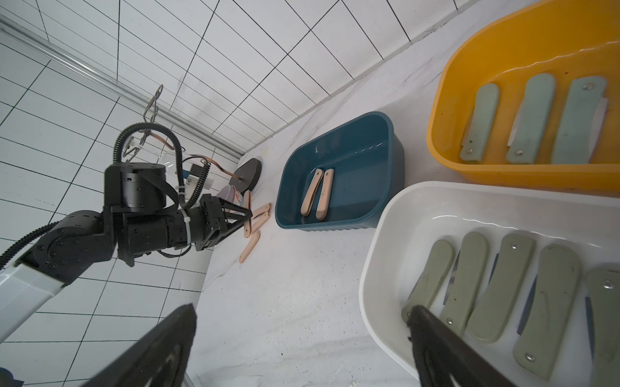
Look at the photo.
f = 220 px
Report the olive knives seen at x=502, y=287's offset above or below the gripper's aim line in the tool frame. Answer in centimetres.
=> Down: 7.3 centimetres.
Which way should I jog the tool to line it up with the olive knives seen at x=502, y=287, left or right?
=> Right.
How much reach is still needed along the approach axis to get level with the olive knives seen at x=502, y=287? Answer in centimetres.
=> 8.0 centimetres.
